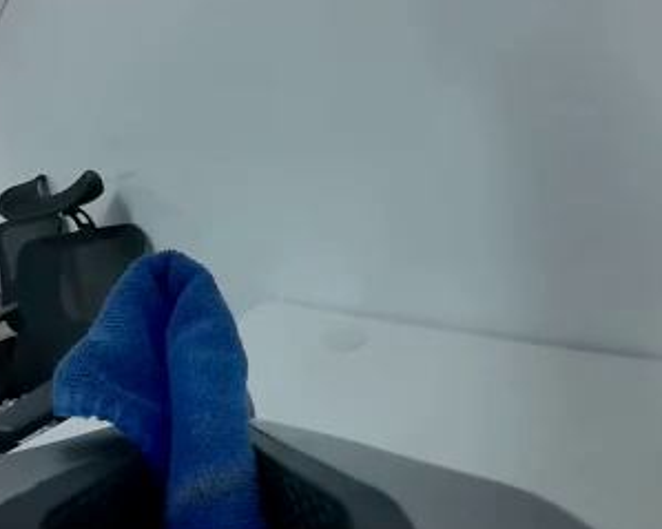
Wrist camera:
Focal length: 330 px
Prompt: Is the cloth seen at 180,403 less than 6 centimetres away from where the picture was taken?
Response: No.

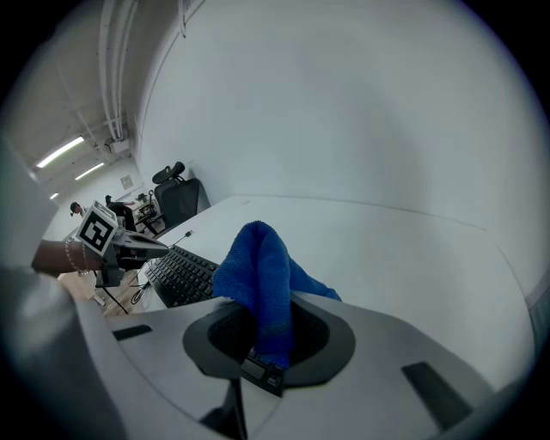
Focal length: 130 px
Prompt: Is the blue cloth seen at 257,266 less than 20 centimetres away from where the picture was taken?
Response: Yes.

